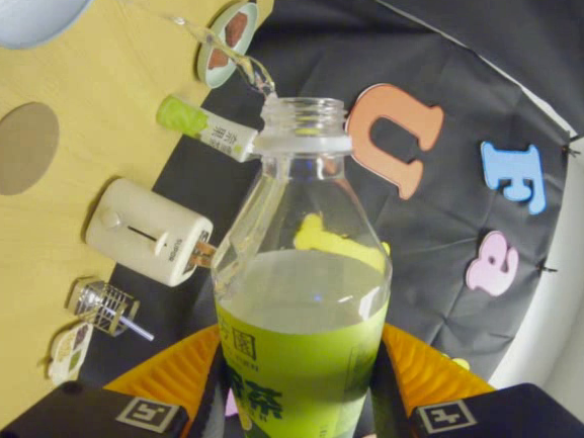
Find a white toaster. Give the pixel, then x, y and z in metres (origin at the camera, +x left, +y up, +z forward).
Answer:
[150, 233], at (0.224, -0.029, 0.483)

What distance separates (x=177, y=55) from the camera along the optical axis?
527 millimetres

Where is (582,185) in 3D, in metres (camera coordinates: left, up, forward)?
(-1.475, 0.152, 1.147)

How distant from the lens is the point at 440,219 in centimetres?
90.5

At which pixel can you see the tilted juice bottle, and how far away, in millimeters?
[300,308], 94 millimeters

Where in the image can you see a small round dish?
(231, 34)

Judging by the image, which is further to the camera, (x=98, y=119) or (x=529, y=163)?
(x=529, y=163)

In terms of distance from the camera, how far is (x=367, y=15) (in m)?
0.798

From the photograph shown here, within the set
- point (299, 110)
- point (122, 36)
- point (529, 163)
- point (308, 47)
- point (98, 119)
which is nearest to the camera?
point (299, 110)

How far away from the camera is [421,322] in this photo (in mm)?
905

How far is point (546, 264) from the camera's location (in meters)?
1.055

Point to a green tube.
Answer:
[203, 123]

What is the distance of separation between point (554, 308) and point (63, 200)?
1.828 m

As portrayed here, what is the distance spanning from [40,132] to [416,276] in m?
0.950

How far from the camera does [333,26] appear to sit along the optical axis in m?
0.788

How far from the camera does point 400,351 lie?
11.3 centimetres

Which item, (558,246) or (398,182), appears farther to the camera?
(558,246)

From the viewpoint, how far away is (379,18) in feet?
2.640

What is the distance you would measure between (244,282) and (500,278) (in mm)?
1174

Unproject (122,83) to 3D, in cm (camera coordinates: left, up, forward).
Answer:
(27.0, 23.7, 42.0)

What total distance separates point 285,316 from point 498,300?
1.202m
